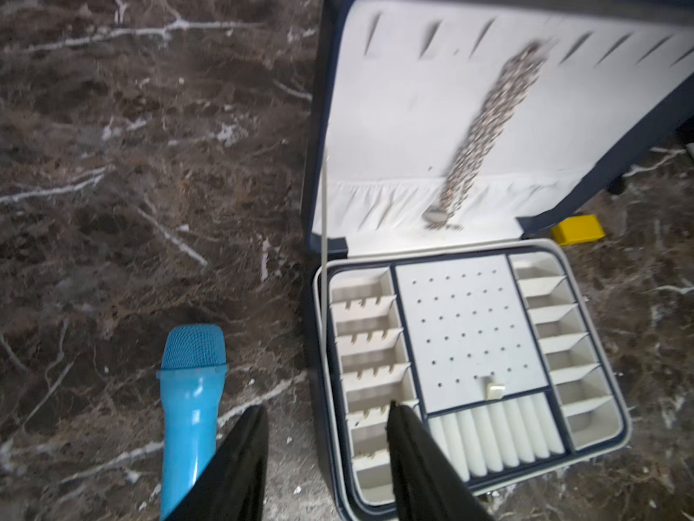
- To widen the gap between the blue toy microphone and the yellow block @ (582, 229) by moving only the yellow block @ (582, 229), should it be shoved left or right in the image?
- Right.
- If a right-to-left scan line sweeps across the photo, does it pass the gripper after or before the blue toy microphone?
- Before.
- The yellow block @ (582, 229) should sit in the middle of the final image. Adding canvas is not allowed, only trimming: which side, left or right?
- Left.
